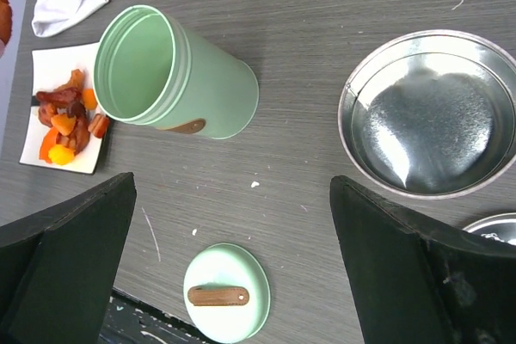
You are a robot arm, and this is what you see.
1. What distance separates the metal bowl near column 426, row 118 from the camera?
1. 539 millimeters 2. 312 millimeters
2.
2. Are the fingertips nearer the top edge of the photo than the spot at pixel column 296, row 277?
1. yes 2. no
1.
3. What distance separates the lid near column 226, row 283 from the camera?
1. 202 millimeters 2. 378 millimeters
2.
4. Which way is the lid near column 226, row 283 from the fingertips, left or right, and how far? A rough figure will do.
9 millimeters left
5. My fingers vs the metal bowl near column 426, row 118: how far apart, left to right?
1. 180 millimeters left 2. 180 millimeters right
2.
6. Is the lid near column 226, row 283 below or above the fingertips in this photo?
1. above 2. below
2.
